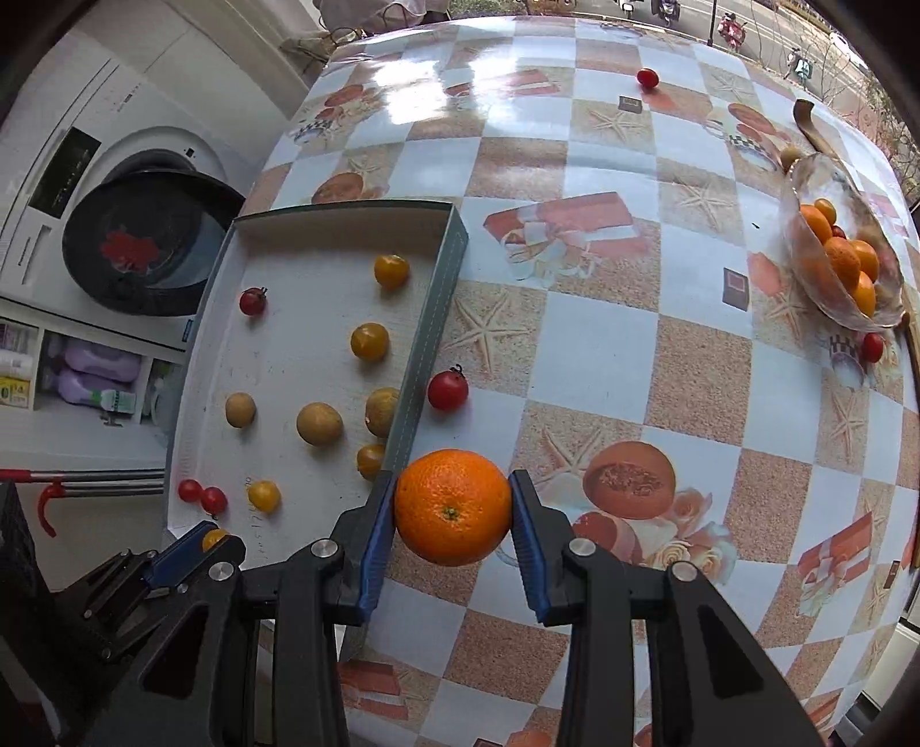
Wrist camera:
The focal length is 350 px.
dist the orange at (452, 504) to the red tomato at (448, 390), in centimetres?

9.5 cm

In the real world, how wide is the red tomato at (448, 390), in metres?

Looks like 0.022 m.

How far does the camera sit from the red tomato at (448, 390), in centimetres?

18.4 cm from the camera.

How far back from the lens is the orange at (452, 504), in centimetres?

Looks like 9.5 cm.

